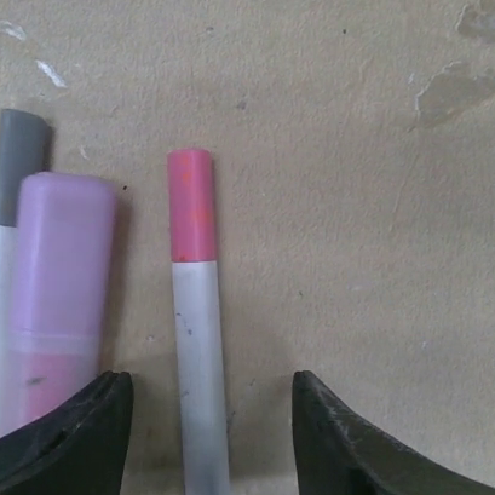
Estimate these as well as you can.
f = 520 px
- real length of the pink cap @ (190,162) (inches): 1.2
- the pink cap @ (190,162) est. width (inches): 0.5
